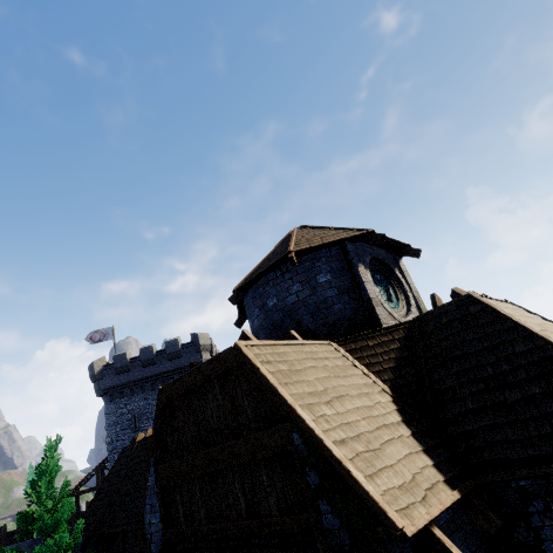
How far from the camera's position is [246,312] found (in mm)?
12530

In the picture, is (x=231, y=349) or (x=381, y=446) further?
(x=231, y=349)

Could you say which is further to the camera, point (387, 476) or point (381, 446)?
point (381, 446)

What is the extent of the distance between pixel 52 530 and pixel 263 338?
11.1 metres

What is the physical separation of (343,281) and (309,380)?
13.1ft

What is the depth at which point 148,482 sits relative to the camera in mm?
8645

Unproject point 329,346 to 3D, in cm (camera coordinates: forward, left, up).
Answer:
(911, -123, -170)

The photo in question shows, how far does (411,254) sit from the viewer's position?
12.6 meters

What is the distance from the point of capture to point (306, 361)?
7.80 metres

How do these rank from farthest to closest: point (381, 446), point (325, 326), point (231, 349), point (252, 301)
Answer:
point (252, 301) → point (325, 326) → point (231, 349) → point (381, 446)

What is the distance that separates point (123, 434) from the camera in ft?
107

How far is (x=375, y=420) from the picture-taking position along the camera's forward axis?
693cm

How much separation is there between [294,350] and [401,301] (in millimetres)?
5373

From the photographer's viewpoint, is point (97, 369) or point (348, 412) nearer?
point (348, 412)

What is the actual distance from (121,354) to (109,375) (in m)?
2.20

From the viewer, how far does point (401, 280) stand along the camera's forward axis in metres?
12.5

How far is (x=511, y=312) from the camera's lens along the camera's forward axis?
873 cm

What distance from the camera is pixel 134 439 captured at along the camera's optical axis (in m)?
18.9

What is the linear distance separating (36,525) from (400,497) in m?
14.0

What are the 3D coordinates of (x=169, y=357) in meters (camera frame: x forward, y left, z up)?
(34.73, 10.17, -7.83)

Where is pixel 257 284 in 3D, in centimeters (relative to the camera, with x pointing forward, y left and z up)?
(1169, 64, -29)

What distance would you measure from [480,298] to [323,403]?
4.38 m

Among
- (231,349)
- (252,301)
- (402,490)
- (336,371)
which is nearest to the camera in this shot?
(402,490)
